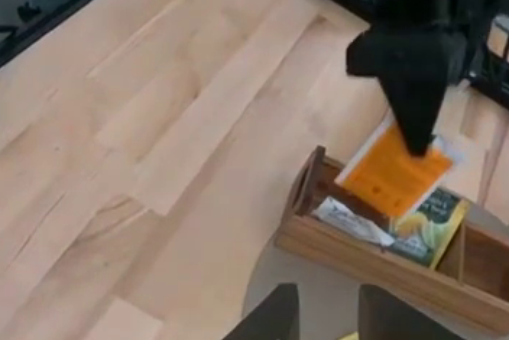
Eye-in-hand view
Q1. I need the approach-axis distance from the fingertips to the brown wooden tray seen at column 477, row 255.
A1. 13.3 in

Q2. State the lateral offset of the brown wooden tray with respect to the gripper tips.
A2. 7.1 in right

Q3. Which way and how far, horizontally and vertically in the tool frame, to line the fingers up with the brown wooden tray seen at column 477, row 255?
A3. 7.1 in right and 5.5 in down

